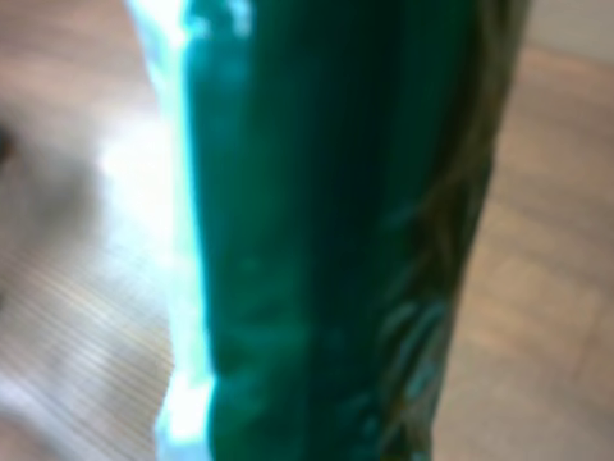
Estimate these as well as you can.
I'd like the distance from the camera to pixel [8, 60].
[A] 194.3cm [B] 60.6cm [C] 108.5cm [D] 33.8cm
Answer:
[B]
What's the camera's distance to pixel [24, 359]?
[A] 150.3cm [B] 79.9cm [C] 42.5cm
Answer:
[C]
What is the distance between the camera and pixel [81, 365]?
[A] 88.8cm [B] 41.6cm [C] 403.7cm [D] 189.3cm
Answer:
[B]
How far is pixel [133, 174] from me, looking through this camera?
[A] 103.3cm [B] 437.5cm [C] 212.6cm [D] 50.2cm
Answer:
[D]
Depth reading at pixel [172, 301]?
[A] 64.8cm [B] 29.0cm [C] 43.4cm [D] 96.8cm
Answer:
[C]
